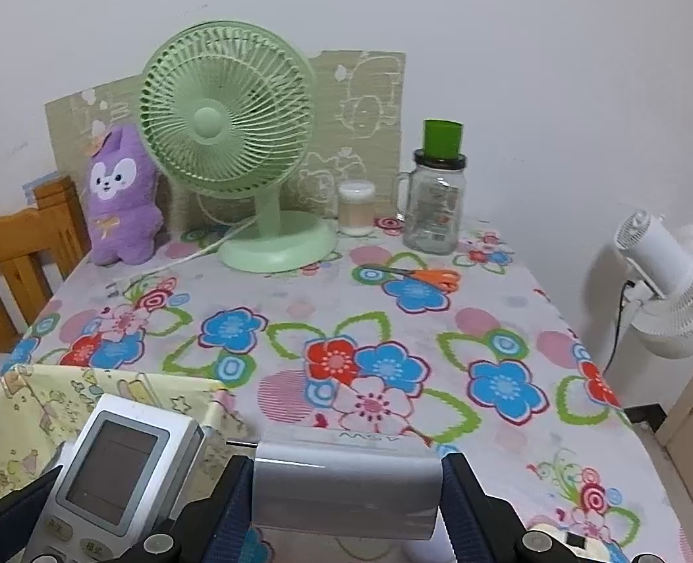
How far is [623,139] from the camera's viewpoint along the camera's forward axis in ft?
2.020

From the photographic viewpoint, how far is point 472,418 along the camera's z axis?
1.044 feet

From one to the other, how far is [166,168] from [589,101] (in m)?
0.684

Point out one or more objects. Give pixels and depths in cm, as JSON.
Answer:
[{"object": "green lid", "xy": [443, 139], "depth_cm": 49.7}, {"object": "green desk fan", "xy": [232, 140], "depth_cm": 40.0}, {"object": "grey charger block", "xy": [344, 489], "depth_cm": 10.2}, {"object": "purple plush toy", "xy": [123, 199], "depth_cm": 53.1}, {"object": "white fan", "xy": [680, 285], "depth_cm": 55.1}, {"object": "table", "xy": [284, 298], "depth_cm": 47.3}]

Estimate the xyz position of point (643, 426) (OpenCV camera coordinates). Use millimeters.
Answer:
(1088, 465, 1116)

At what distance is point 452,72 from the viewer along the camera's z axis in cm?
56.9

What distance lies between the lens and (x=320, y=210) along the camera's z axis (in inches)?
26.87

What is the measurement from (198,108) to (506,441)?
431 mm

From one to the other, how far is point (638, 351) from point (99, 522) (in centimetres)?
124.6

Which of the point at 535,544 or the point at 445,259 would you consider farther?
the point at 445,259

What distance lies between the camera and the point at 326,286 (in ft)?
1.623

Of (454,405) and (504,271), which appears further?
(504,271)

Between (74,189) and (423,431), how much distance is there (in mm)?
682

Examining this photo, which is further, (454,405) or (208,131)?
(208,131)

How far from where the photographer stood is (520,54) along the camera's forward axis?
1.795 ft

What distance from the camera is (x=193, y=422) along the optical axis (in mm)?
123

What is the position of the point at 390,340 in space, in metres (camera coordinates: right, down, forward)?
(0.045, 0.060, 0.408)

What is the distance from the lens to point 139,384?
0.229m
